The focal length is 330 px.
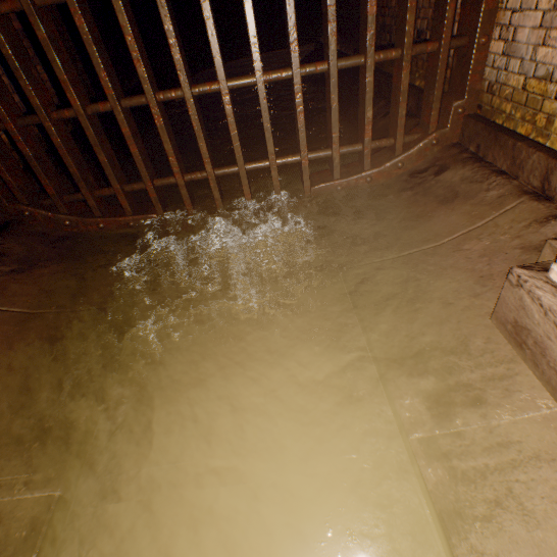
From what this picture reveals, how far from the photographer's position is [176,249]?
321 centimetres

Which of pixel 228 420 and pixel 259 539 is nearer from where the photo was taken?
pixel 259 539

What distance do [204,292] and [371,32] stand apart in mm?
2412

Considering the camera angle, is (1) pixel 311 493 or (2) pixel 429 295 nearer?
(1) pixel 311 493

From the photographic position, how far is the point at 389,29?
4.24m

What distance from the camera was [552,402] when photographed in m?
1.49

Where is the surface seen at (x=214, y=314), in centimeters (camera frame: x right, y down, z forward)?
(-48, 27, 247)

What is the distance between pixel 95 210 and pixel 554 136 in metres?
3.79

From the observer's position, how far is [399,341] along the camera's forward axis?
1909 millimetres

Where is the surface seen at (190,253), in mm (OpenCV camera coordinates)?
(-849, -246, 3124)

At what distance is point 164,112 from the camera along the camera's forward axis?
2819 mm

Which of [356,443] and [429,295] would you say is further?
[429,295]

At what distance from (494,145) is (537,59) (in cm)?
58

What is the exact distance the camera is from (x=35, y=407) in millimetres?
1908

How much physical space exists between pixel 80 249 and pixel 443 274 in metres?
3.13

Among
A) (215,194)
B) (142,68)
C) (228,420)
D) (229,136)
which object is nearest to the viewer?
(228,420)

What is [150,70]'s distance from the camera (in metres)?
2.60

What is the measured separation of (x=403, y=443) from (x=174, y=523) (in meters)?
1.13

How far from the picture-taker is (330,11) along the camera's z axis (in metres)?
2.34

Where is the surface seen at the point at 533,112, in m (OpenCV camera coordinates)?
(1.79, -1.17, 2.26)

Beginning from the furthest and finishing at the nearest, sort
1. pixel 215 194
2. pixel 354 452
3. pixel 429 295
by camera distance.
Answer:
1. pixel 215 194
2. pixel 429 295
3. pixel 354 452

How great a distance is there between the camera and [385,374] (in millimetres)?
1781

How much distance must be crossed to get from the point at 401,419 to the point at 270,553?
800mm
